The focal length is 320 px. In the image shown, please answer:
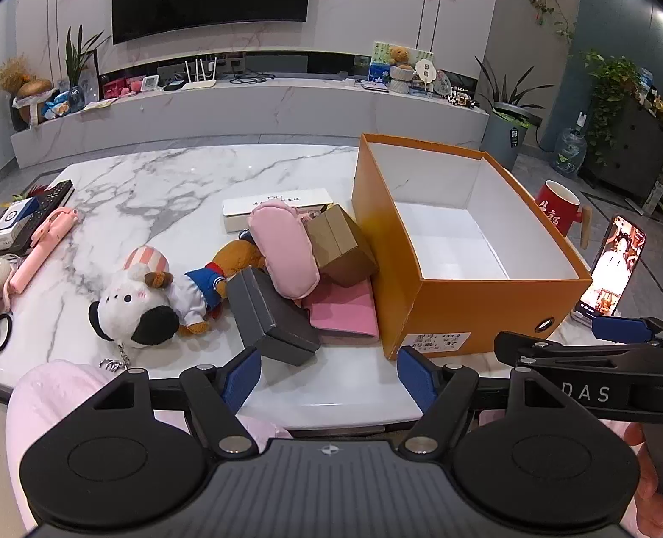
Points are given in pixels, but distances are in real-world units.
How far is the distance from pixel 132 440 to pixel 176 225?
0.411m

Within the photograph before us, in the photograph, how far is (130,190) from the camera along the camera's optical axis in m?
0.474

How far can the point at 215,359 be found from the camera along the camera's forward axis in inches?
10.61

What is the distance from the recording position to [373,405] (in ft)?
0.826

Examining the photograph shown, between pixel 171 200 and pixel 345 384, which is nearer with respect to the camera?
pixel 345 384

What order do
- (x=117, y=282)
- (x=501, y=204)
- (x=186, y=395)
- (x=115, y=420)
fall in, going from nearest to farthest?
(x=115, y=420)
(x=186, y=395)
(x=117, y=282)
(x=501, y=204)

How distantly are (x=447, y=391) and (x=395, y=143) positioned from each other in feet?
1.323

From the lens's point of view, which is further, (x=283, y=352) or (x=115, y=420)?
(x=283, y=352)

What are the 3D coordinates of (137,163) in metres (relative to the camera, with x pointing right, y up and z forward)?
(-0.411, 0.231, 0.552)

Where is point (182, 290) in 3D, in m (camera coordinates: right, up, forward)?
(-0.139, -0.019, 0.270)

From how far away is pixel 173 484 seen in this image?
0.143ft

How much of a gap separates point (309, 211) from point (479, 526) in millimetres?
398

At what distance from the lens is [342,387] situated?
26.4cm

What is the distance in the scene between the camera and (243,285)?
0.261 m

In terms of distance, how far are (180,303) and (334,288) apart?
154mm

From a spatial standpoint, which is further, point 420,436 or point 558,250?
point 558,250

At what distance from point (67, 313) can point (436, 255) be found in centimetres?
48.5

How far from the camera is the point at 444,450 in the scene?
0.190 feet

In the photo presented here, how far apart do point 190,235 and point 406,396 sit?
0.334 meters

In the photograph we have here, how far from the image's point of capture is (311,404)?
24.9 centimetres

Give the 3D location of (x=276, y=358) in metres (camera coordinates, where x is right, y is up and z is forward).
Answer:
(-0.046, -0.075, 0.253)

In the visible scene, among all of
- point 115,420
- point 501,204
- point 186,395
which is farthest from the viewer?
point 501,204

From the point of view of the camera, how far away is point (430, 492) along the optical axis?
45mm
